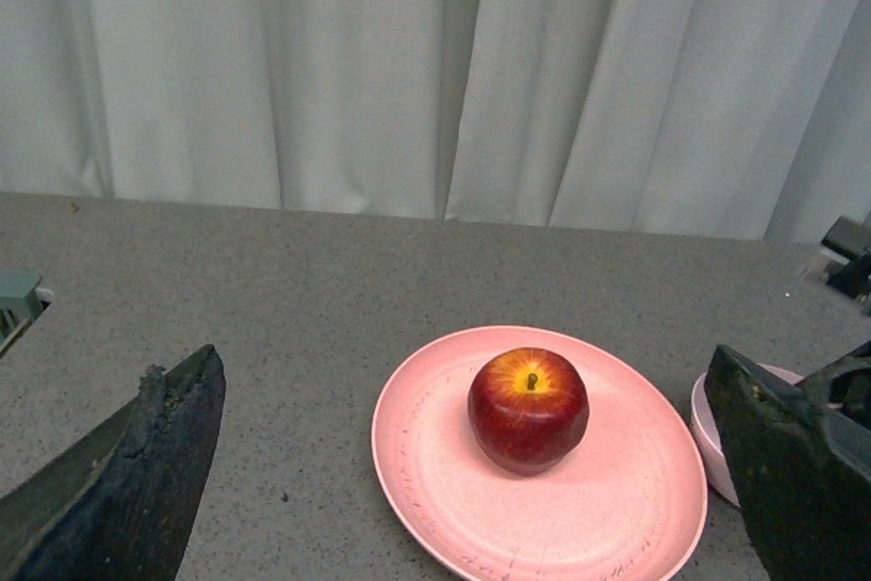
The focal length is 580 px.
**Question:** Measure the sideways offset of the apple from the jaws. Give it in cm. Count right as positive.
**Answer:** 6.9

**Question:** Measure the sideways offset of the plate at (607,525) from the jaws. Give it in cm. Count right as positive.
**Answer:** 12.1

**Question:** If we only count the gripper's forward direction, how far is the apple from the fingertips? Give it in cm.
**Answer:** 20.0

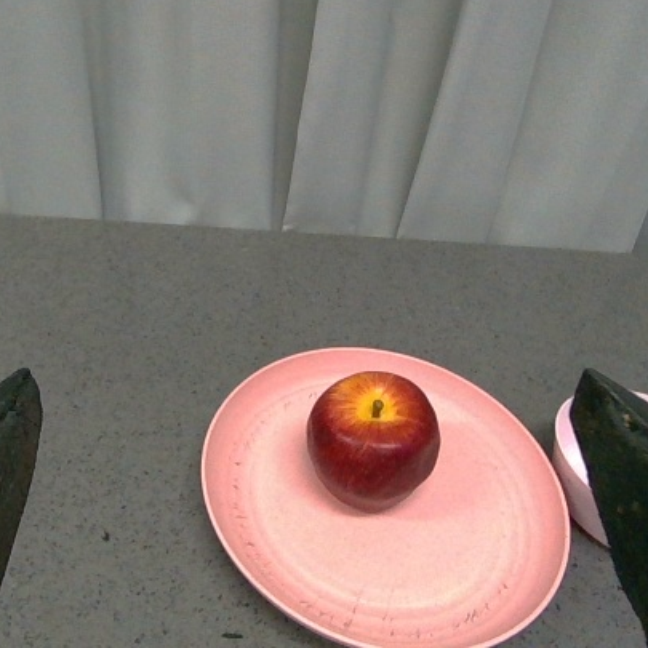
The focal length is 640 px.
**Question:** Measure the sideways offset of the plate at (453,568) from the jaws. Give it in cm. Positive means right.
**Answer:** 11.6

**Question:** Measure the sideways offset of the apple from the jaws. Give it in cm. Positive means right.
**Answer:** 6.7

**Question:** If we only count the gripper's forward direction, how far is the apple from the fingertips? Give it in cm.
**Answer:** 19.9

